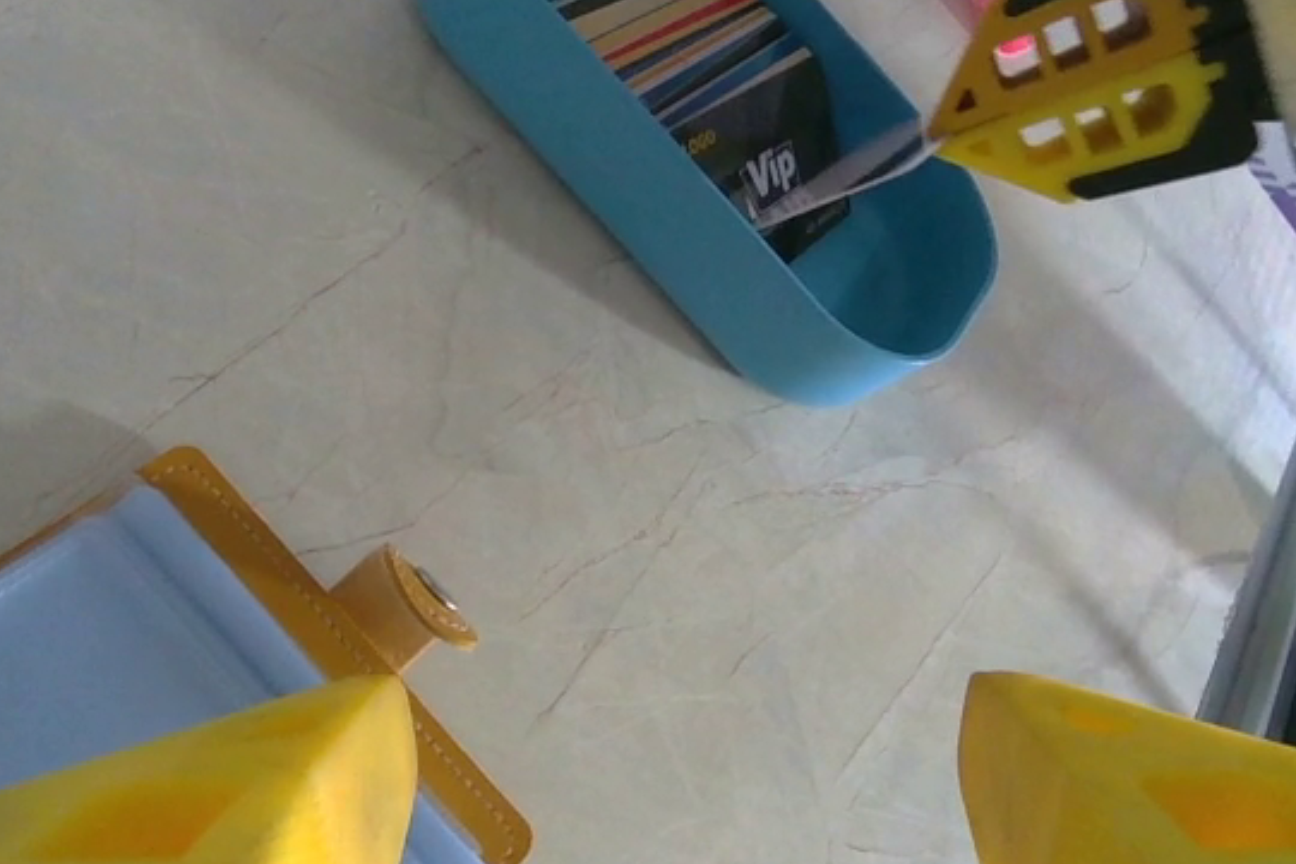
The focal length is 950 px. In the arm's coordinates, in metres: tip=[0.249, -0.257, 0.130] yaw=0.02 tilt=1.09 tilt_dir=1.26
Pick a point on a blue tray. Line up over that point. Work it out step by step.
Blue tray: pixel (886, 294)
Where the gripper would land: (363, 827)
Gap right in the picture: about 0.141 m
Gap up in the picture: about 0.164 m
Picture right, in the arm's axes = (cos(yaw), sin(yaw)) = (cos(0.02), sin(0.02)) = (1.000, 0.020)
Picture up, in the arm's axes = (-sin(yaw), cos(yaw)) = (-0.020, 1.000)
Move = gap right * picture right + gap up * picture up = 0.141 * (1.000, 0.020) + 0.164 * (-0.020, 1.000) = (0.138, 0.167) m
Target = tip + move = (0.249, -0.257) + (0.138, 0.167) = (0.387, -0.090) m
Length of the move = sqrt(0.138^2 + 0.167^2) = 0.217 m
Lined up before the move (within 0.02 m)? 0.217 >= 0.02, so no
